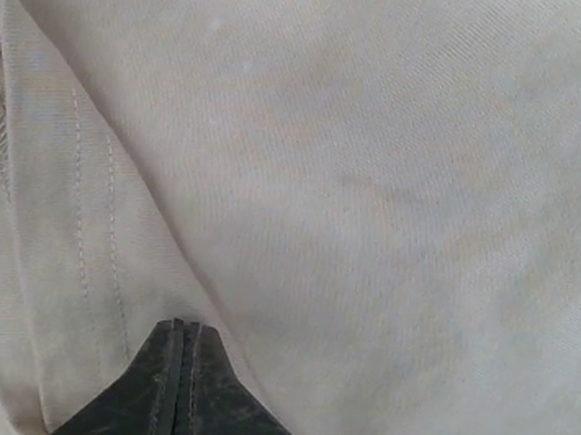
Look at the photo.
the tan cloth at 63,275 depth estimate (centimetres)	14.3
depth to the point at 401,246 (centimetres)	15.3
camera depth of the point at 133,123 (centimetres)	14.6
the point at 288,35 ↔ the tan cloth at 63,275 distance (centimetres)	7.4
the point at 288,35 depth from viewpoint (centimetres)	14.2
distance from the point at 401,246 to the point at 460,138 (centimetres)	2.7
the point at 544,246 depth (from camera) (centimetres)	15.4
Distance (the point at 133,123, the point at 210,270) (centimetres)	3.9
